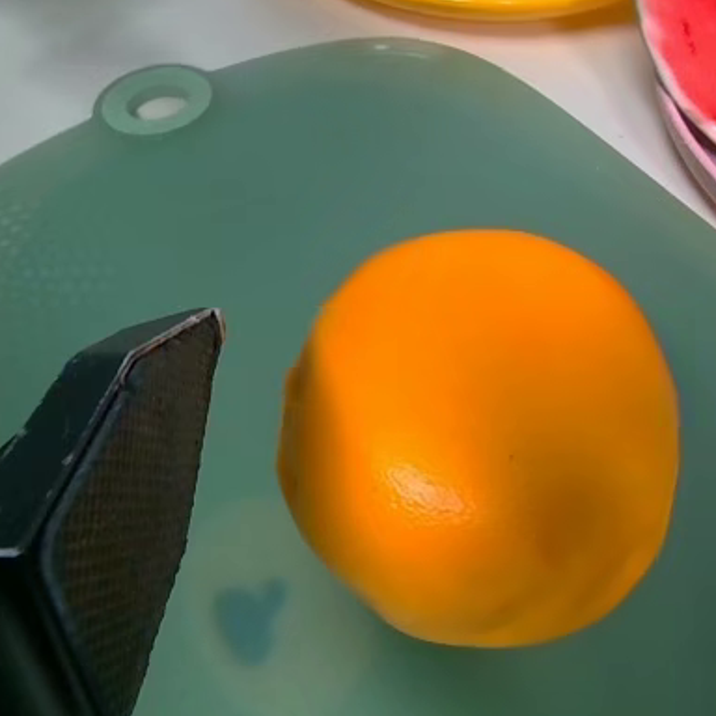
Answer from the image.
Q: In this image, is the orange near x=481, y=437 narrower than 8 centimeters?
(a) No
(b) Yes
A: (b) Yes
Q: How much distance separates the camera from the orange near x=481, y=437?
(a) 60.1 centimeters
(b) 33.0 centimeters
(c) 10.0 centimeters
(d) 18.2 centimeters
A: (c) 10.0 centimeters
